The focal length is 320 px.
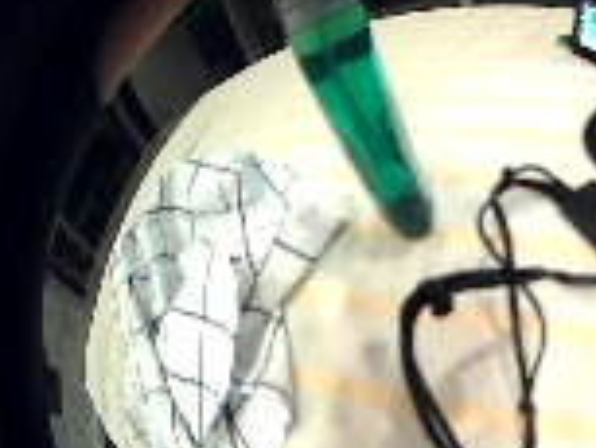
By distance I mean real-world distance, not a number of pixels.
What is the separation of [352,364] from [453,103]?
0.292 metres

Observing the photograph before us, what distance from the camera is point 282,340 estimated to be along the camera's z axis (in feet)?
0.915

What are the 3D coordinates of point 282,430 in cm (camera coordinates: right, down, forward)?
(-3.2, 15.3, 23.6)

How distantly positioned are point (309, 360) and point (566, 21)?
57.8cm

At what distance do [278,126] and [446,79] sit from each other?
0.869ft

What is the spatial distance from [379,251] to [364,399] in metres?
0.120

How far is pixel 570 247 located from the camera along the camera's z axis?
0.167m

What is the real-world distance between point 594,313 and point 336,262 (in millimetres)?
217

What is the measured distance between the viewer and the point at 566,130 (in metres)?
0.220

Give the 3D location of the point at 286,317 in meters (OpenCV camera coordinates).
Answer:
(-0.014, 0.080, 0.297)

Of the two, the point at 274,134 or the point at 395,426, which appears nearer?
the point at 395,426

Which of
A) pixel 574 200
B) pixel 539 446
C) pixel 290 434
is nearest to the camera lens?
pixel 539 446

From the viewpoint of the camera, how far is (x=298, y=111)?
0.524m

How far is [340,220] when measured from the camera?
0.302m

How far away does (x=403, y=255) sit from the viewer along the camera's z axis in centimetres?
25.1

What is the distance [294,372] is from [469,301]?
16.0 centimetres

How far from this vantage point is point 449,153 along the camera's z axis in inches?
11.15

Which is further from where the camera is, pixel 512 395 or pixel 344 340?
pixel 344 340

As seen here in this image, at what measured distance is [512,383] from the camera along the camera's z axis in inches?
5.95

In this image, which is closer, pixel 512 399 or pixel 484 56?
pixel 512 399

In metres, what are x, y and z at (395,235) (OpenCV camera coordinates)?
(0.082, 0.010, 0.267)

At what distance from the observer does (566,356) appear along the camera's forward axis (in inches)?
5.31

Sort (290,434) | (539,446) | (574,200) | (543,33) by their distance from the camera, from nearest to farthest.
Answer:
(539,446) < (574,200) < (290,434) < (543,33)
